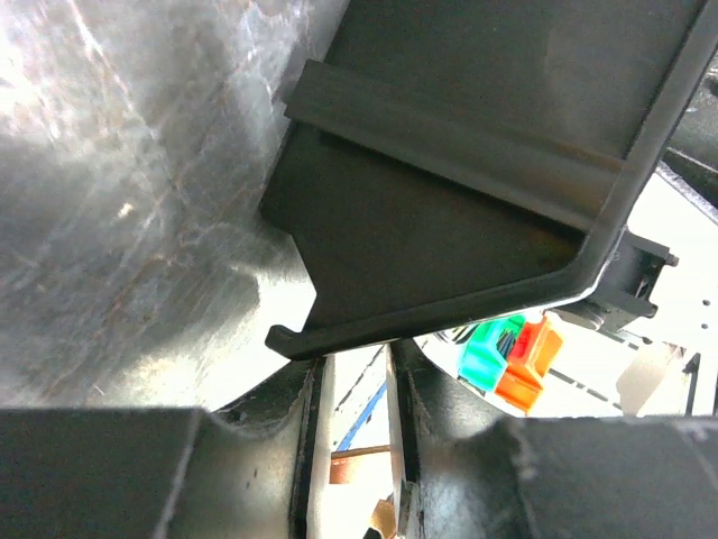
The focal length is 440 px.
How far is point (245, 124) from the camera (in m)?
0.099
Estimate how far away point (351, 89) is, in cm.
9.7
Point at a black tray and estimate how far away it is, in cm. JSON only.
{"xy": [475, 145], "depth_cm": 8.5}
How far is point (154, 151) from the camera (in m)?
0.081
